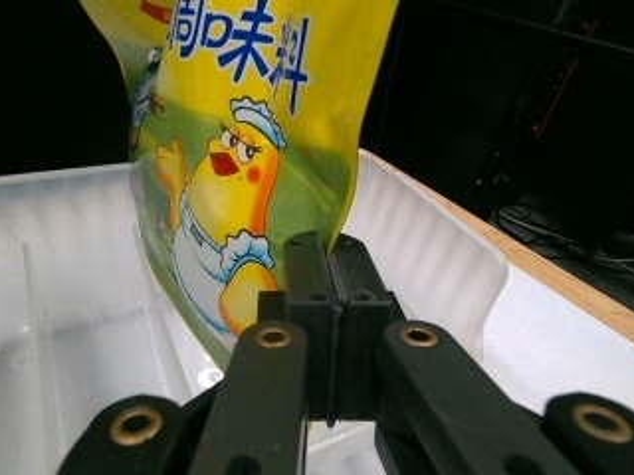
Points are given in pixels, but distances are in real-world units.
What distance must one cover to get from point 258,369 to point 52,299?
0.214 meters

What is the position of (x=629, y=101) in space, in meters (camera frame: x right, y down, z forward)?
(0.937, -0.410, 1.364)

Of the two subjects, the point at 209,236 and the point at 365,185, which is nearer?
the point at 209,236

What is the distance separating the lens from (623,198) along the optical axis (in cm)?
138.2

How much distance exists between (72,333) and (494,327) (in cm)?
26.5

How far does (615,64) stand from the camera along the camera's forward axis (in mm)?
847

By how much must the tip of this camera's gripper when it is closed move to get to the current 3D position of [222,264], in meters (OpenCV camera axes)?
(-0.029, 0.002, 0.015)

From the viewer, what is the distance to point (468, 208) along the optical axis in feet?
5.149

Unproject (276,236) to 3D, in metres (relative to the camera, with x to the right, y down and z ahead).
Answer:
(-0.011, 0.000, 0.114)

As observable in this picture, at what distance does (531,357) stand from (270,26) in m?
0.270

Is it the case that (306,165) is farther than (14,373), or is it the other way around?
(14,373)

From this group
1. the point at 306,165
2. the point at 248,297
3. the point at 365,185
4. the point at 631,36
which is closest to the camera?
the point at 306,165

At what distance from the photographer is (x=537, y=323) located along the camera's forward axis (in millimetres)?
312

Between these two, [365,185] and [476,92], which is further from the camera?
[476,92]

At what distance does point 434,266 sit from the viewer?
0.240 metres

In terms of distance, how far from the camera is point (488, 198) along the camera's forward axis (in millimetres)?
1657

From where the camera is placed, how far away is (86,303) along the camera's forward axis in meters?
0.237

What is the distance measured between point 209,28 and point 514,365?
26.4 cm

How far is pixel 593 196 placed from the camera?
149.3cm

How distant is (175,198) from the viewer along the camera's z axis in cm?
13.8

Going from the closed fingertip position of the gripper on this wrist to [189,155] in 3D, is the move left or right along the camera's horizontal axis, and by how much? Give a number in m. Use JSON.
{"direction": "left", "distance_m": 0.037}

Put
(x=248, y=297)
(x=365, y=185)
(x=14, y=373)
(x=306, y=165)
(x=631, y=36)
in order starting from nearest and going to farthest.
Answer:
(x=306, y=165), (x=248, y=297), (x=14, y=373), (x=365, y=185), (x=631, y=36)

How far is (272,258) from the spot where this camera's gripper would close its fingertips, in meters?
0.013

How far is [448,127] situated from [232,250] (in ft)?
4.776

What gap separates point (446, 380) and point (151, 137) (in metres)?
0.123

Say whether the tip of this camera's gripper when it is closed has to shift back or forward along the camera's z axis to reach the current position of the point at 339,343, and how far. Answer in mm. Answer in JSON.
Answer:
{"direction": "back", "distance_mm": 32}

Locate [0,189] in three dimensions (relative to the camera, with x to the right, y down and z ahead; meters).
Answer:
(-0.142, -0.022, 0.181)
